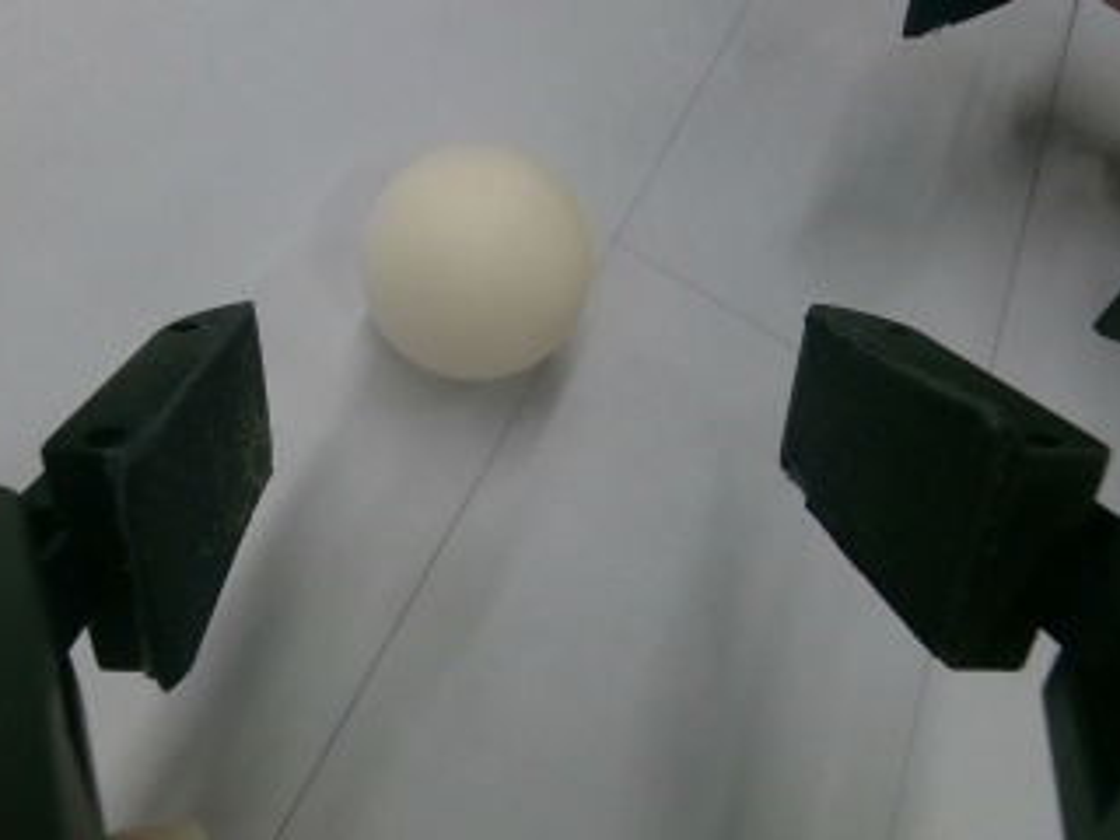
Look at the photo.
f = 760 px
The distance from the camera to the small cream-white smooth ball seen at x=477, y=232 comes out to 11.8cm.
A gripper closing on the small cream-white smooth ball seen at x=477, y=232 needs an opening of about 3.8cm.
